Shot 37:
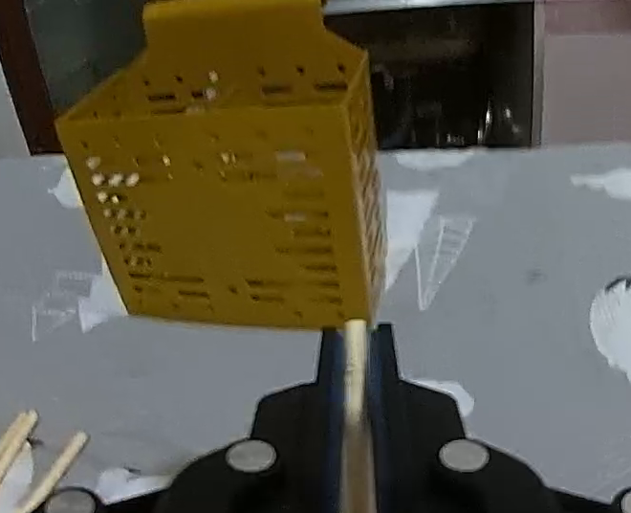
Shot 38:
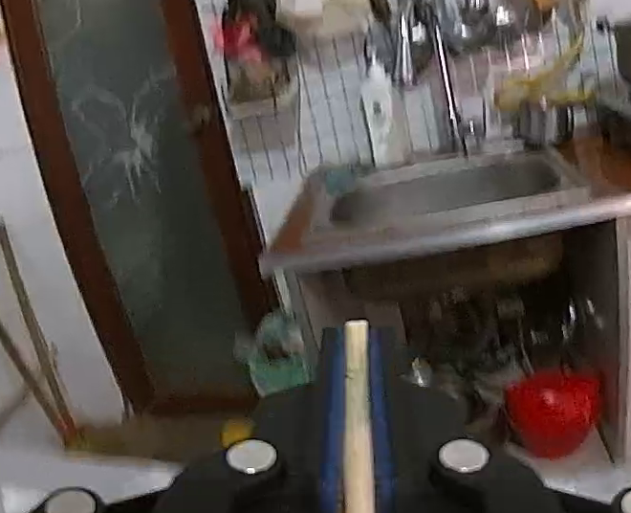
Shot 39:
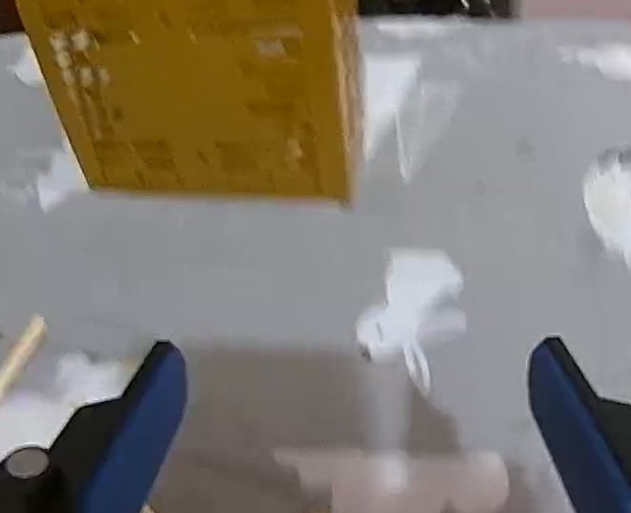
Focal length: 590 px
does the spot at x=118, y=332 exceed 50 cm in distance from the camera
No
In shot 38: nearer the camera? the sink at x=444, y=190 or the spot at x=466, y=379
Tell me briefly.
Pretty sure it's the sink at x=444, y=190.
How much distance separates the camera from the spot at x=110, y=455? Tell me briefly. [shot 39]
Maybe 7.9 cm.
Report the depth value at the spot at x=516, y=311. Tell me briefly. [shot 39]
Close to 23.4 cm.
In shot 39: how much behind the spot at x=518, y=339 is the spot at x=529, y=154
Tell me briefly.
The spot at x=529, y=154 is farther by 7.0 cm.
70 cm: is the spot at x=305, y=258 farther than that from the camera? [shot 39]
No
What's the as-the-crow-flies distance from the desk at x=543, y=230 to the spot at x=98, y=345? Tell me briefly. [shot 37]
Around 27.9 cm.
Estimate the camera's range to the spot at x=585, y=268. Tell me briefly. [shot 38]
Looks like 112.3 cm.
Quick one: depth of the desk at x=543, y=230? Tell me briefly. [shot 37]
The depth is 35.0 cm.
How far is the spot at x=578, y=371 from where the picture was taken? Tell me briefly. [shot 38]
Looks like 123.6 cm.
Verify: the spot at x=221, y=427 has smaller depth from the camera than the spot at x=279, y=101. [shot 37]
Yes
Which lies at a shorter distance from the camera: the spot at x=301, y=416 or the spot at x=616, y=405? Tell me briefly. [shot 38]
The spot at x=301, y=416.
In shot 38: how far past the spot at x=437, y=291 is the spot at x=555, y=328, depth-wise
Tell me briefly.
Around 28.0 cm deeper.
